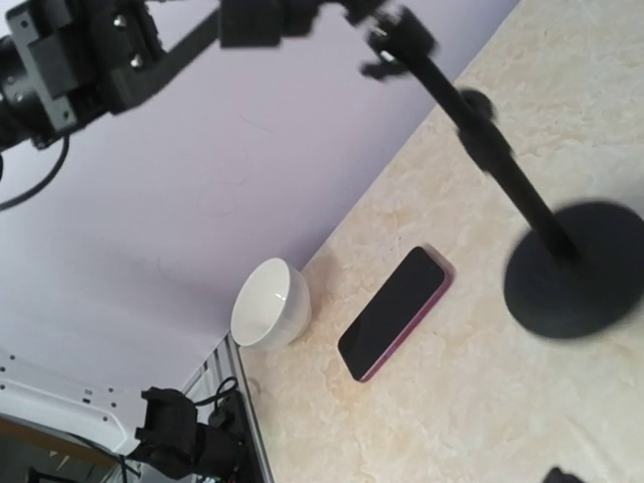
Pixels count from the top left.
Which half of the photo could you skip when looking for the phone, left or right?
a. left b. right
a.

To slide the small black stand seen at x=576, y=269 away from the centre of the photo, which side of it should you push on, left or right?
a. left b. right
a.

